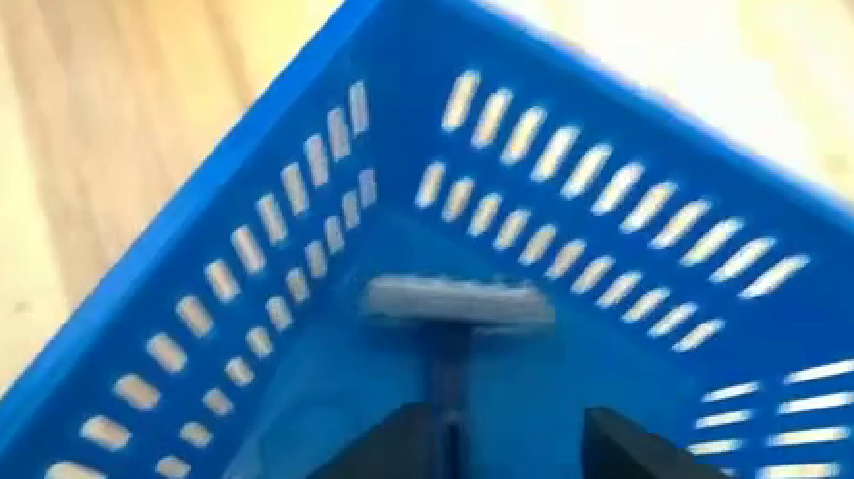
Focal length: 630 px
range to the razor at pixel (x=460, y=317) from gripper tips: 4 cm
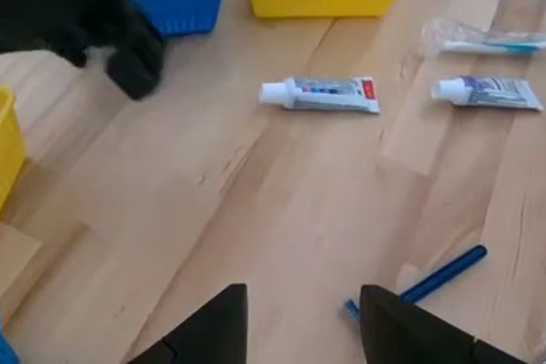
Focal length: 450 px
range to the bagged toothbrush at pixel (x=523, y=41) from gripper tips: 43 cm
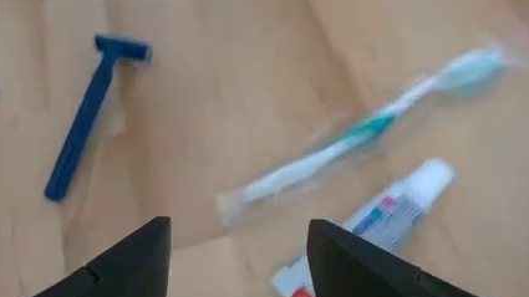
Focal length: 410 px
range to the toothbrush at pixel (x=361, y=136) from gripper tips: 14 cm
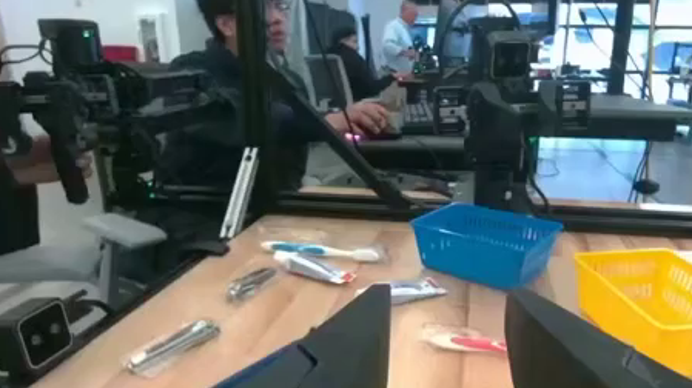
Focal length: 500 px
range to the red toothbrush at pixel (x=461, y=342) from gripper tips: 35 cm
